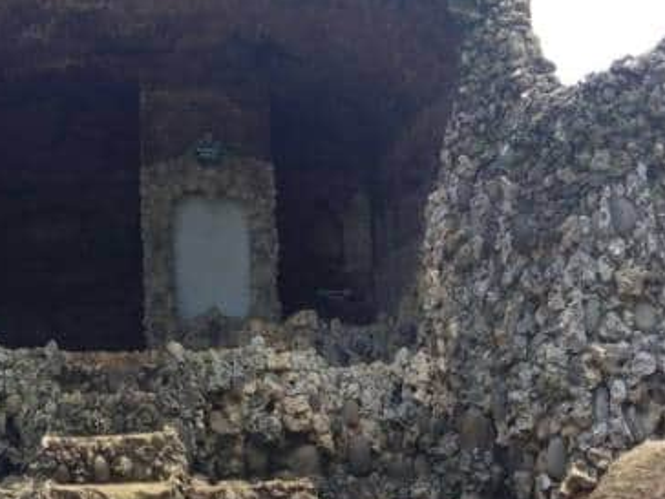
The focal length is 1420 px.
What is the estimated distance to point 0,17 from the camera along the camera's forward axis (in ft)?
57.3

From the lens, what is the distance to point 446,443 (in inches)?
590

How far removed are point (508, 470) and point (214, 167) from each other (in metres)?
7.04

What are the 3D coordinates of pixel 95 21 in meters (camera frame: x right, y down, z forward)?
(-2.98, -2.88, 17.83)

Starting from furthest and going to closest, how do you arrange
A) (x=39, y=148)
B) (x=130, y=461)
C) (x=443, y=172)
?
(x=39, y=148), (x=443, y=172), (x=130, y=461)

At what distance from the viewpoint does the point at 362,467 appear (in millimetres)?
14924

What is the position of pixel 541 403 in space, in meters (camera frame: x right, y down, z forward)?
(2.02, 1.49, 14.08)

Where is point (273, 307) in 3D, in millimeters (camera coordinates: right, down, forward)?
(-811, 799, 19476)

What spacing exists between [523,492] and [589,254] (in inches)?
94.2

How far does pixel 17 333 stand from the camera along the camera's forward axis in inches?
823

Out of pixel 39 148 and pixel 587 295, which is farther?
pixel 39 148

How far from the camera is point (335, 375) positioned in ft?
50.1

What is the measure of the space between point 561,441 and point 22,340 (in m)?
9.86

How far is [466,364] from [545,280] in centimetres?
135

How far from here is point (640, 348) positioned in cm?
1372

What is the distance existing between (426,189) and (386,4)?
236 cm

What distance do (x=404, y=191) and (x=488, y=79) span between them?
340 centimetres

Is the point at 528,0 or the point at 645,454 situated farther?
the point at 528,0

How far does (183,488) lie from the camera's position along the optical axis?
1280cm

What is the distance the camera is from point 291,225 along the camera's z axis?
2132cm

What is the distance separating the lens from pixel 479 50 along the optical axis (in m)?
16.2

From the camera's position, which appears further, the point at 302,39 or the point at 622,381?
the point at 302,39

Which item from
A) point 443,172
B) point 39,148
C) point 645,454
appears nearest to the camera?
point 645,454
